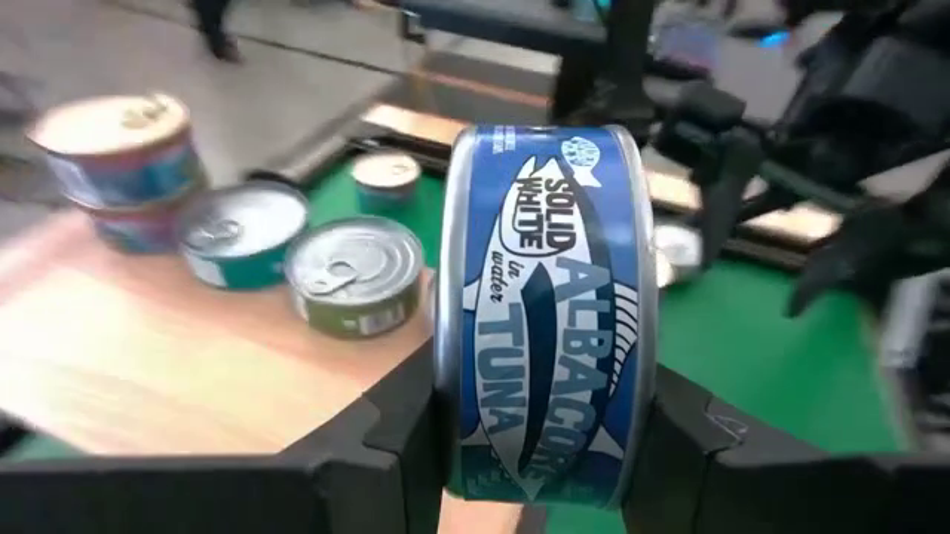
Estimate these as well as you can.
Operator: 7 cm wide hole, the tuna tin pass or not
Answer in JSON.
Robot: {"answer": true}
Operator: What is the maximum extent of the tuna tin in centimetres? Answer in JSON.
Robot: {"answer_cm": 6.5}
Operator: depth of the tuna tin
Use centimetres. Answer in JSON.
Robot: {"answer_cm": 7.1}
